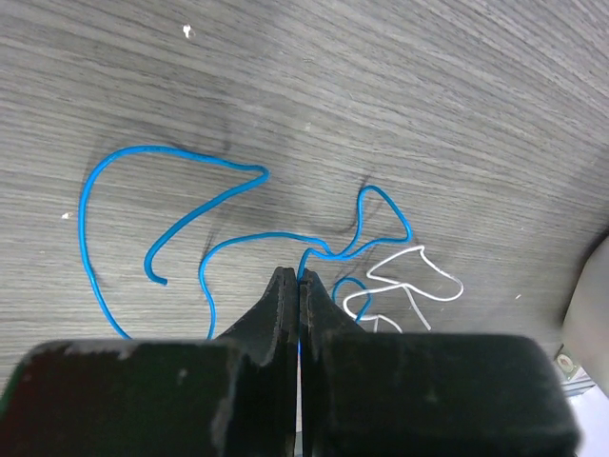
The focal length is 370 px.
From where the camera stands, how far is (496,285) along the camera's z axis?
272 millimetres

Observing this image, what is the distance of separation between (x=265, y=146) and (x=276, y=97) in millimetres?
18

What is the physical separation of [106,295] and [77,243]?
3.1cm

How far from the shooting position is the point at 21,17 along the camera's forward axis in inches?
3.46

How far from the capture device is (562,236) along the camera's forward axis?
0.843 feet

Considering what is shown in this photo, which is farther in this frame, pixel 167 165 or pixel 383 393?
pixel 167 165

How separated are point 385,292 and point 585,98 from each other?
5.49 inches

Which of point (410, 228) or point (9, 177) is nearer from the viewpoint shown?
point (9, 177)

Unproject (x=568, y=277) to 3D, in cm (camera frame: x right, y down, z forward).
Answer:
(22.1, 3.9, 31.1)

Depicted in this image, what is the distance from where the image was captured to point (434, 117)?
0.150 metres

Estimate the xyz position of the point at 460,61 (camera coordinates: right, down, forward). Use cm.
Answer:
(5.7, -6.2, 13.6)

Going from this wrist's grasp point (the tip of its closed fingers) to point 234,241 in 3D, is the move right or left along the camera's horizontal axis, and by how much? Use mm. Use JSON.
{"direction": "left", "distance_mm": 26}

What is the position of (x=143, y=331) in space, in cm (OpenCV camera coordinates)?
(-7.7, 4.8, 17.6)

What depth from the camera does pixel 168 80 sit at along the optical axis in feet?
0.352

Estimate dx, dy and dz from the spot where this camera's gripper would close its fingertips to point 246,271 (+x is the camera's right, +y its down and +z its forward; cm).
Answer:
(-2.4, 0.1, 2.3)

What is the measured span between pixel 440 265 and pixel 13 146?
209 millimetres

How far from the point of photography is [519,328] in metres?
0.354

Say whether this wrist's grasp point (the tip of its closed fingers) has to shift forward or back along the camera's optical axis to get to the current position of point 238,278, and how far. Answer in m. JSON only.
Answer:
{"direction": "forward", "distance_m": 0.024}

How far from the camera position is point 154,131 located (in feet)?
0.381

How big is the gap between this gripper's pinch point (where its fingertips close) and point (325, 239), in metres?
0.033

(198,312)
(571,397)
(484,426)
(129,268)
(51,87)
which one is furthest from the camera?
(571,397)

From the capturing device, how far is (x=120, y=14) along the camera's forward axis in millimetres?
93

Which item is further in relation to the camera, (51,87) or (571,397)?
(571,397)

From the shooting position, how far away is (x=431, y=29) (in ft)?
0.407

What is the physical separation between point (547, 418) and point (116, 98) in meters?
0.118

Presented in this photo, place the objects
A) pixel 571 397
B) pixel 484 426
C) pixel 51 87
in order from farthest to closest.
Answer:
pixel 571 397 > pixel 51 87 > pixel 484 426

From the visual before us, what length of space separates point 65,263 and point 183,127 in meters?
0.069
